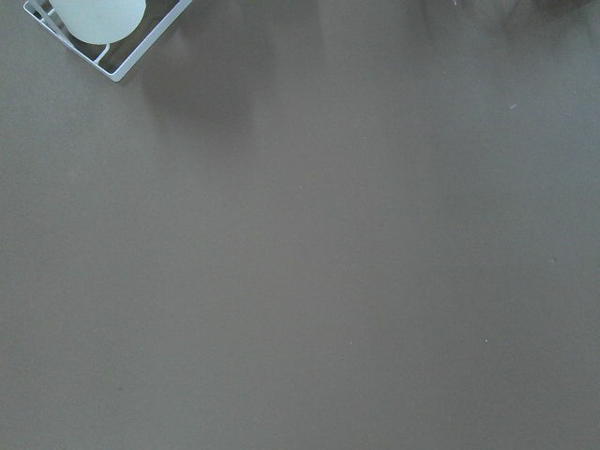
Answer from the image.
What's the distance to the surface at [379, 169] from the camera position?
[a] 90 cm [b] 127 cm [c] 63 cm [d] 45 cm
[d] 45 cm
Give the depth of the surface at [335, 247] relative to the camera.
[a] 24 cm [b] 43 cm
[b] 43 cm
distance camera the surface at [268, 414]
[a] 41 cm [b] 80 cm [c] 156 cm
[a] 41 cm
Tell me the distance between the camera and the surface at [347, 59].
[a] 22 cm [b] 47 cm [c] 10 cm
[b] 47 cm
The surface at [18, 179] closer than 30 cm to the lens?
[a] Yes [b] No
[b] No
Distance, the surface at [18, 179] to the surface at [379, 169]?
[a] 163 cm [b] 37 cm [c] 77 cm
[b] 37 cm
